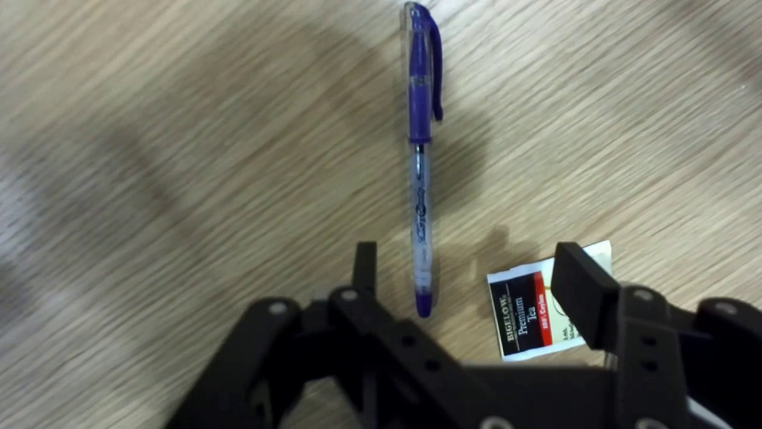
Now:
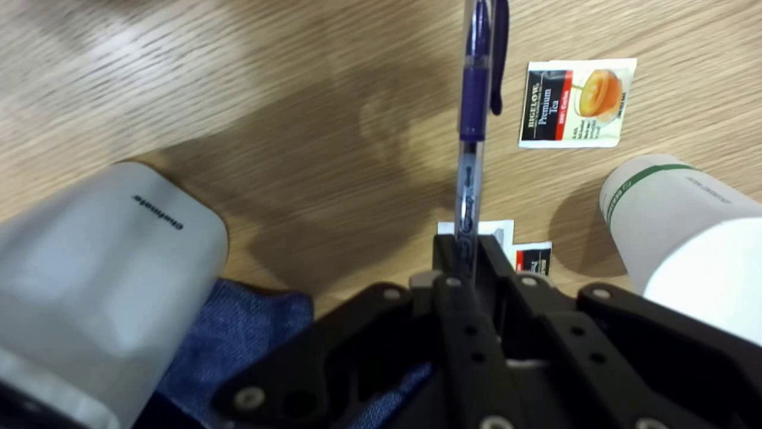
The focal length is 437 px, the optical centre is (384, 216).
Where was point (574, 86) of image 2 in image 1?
[547, 287]
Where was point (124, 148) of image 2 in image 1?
out of view
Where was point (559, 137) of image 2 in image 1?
[548, 342]
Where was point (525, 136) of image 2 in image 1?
[507, 350]
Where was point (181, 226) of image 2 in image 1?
out of view
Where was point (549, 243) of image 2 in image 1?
out of view
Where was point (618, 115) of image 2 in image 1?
hidden
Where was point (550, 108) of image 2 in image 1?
[527, 316]
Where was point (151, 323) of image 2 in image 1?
out of view
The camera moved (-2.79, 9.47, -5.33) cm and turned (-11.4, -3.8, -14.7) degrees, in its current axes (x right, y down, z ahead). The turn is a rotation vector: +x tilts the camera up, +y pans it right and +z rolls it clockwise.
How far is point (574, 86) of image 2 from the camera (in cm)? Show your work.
Same point in image 1: (547, 287)
Lens distortion: small
Corrected for the turn = (547, 287) rotated by (11.4, 3.8, 14.7) degrees = (564, 244)
Parallax in y = 244 − 86 = 158 px
Pixels from centre = 244 − 216 = 28 px
Depth = (focal length × move down − pixels from centre × move ahead) / parallax = (437 × 9.47 − 28 × (-5.33)) / 158 = (4138.39 − (-149.24)) / 158 = 4287.63 / 158 = 27.1 cm
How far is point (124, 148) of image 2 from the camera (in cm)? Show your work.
Same point in image 1: out of view, so can't triangulate
Depth ≈ 31.9 cm
